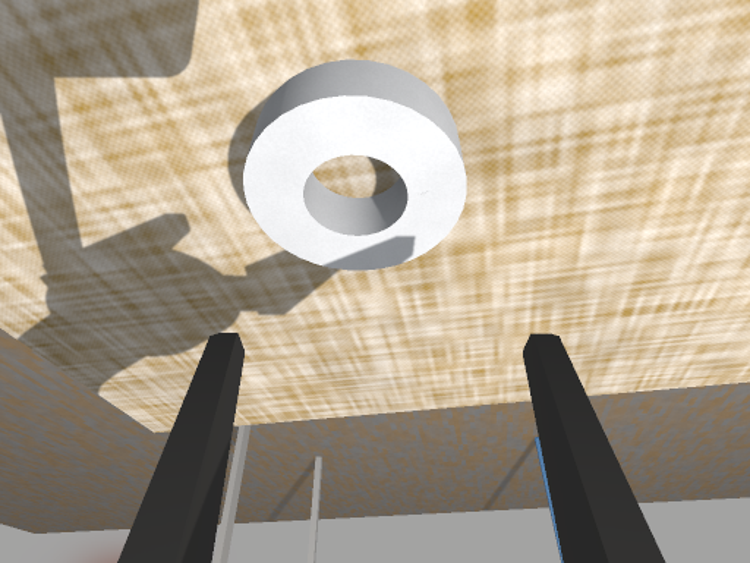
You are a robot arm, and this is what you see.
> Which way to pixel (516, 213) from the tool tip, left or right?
right
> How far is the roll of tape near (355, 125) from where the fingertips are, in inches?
2.3
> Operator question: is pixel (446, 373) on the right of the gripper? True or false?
true
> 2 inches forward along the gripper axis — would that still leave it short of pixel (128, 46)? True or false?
true
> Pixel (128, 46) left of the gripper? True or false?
true
